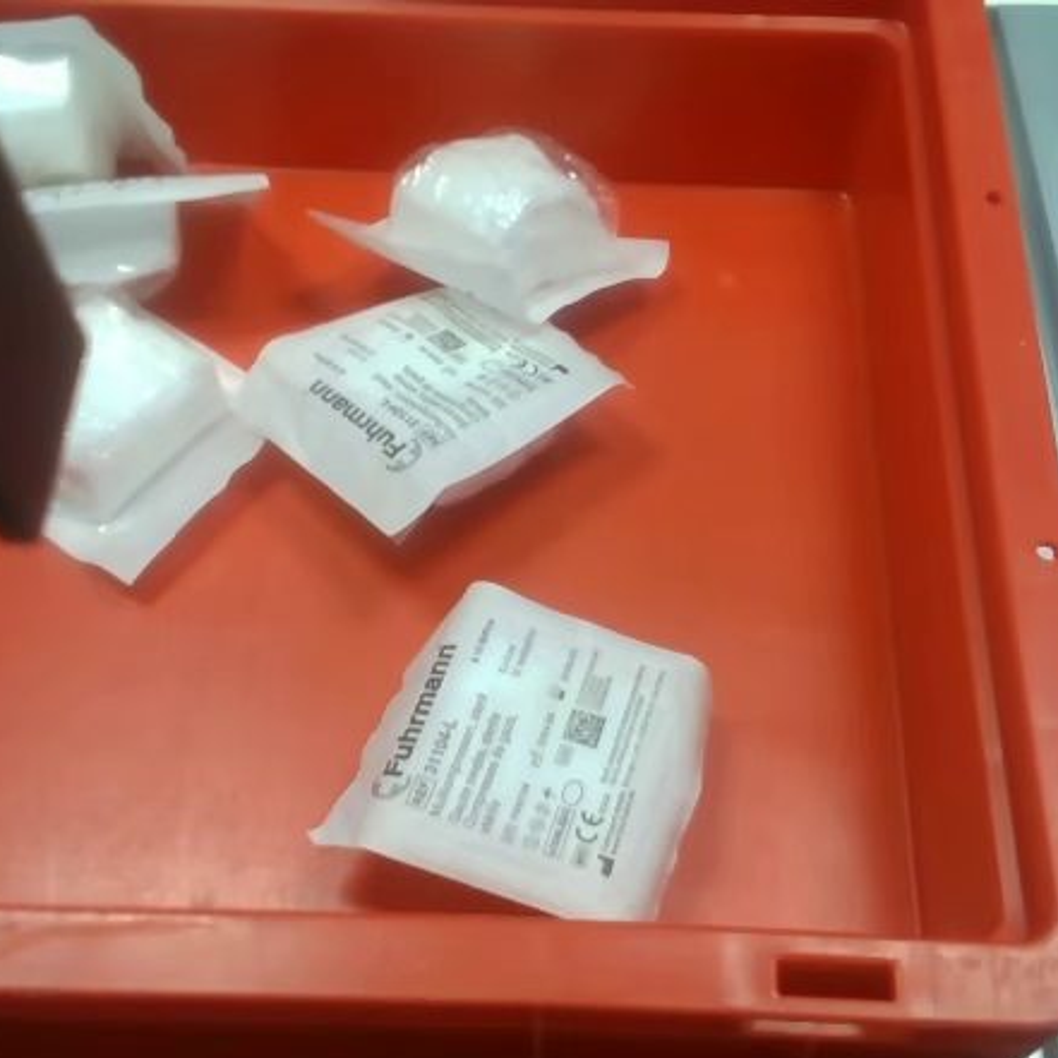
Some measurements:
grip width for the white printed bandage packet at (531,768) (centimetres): 7.4
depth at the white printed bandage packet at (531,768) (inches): 13.0
